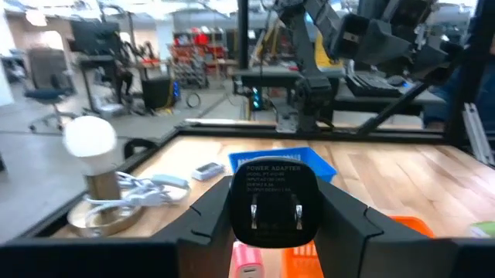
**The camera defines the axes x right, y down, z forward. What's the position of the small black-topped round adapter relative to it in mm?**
(8, 18, 82)

